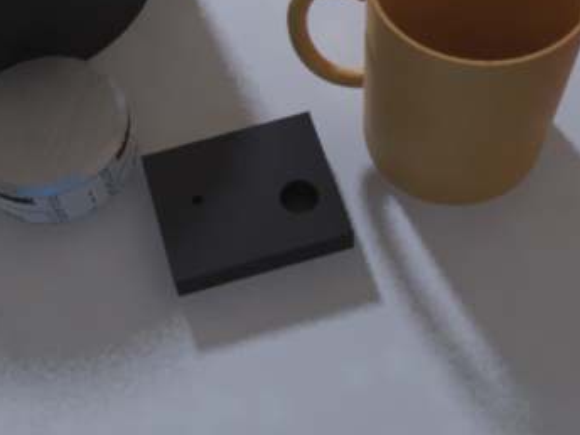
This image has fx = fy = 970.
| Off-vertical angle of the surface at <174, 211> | 90 degrees |
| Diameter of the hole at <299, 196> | 2 cm |
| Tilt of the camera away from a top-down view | 29 degrees |
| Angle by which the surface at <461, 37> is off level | 88 degrees |
